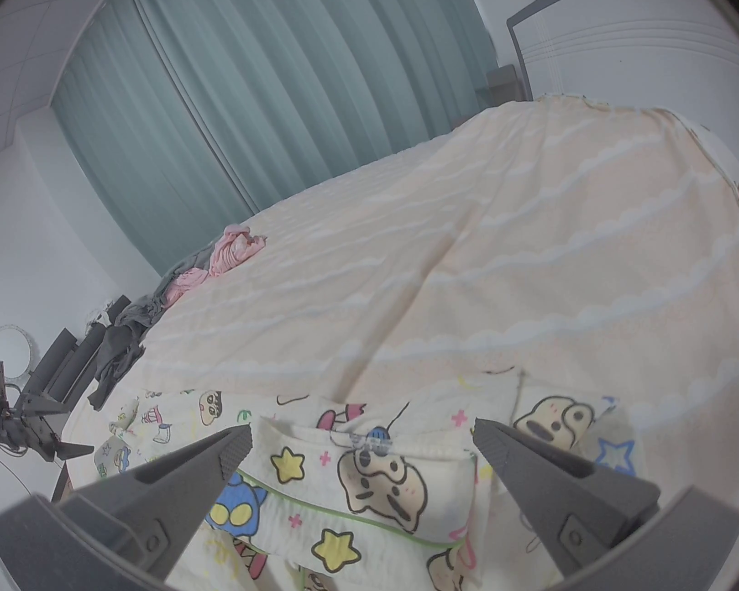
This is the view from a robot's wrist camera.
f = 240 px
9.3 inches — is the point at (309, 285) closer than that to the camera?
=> nope
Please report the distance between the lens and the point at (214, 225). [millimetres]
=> 1632 millimetres
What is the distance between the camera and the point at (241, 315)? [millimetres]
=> 351 millimetres
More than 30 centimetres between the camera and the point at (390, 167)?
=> yep
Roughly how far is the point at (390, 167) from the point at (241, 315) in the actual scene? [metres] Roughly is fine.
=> 0.68 metres
